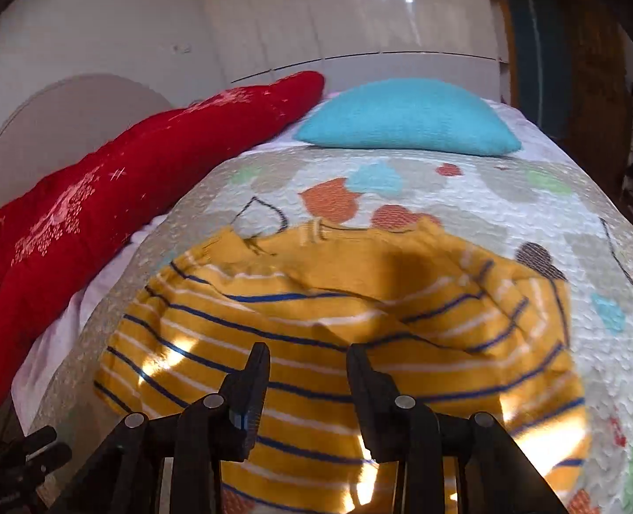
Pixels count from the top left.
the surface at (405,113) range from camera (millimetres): 418
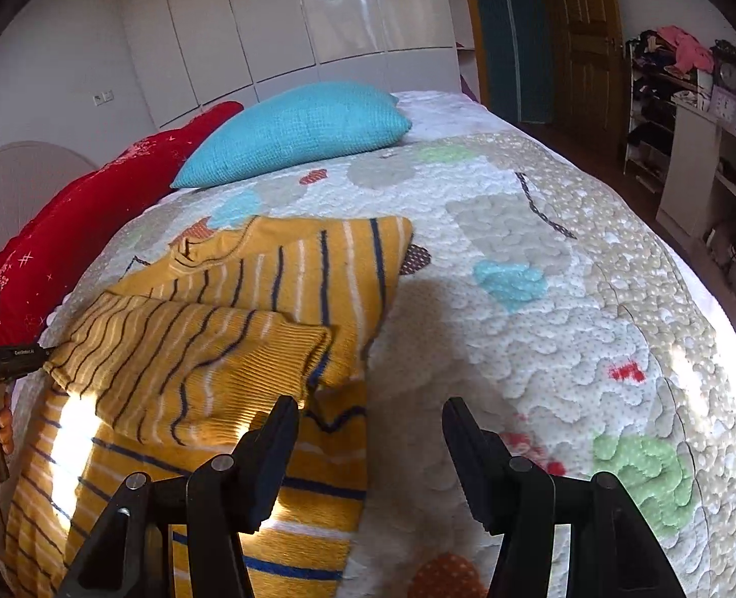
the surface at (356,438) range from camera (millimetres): 144
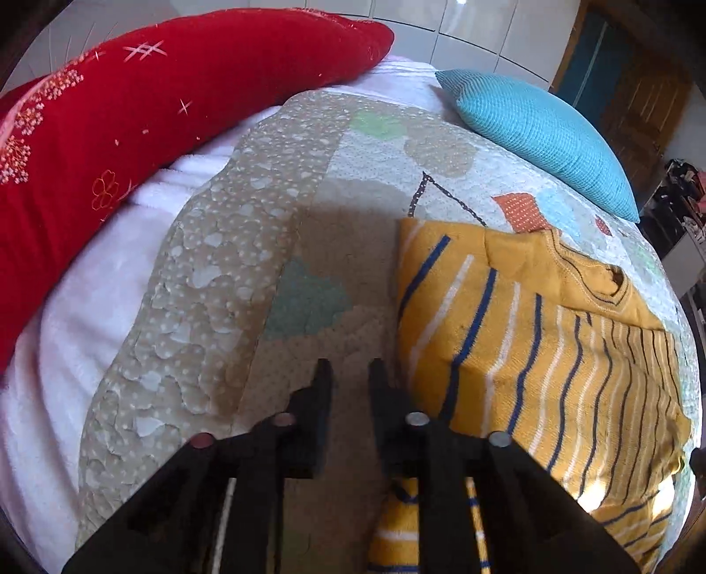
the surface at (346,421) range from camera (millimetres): 122
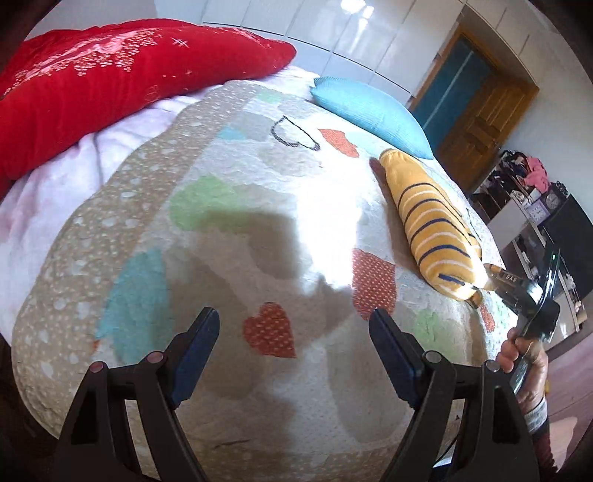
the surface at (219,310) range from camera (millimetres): 162
